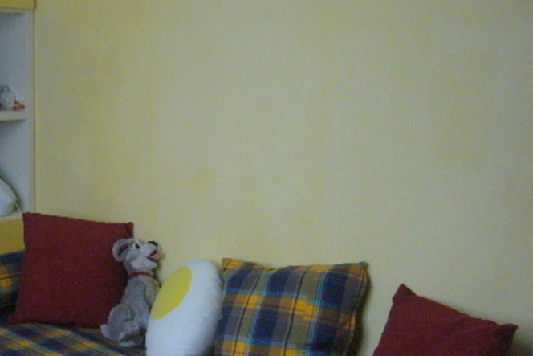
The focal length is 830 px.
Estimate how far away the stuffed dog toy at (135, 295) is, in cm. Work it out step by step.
Endpoints: (140, 239), (124, 347)
Physical size ≈ 35.9 cm
Size in the image = √((140 - 124)² + (347 - 239)²) = 109 px
Depth = focal length · physical size / size in the image = 830 · 35.9 / 109 = 273.4 cm
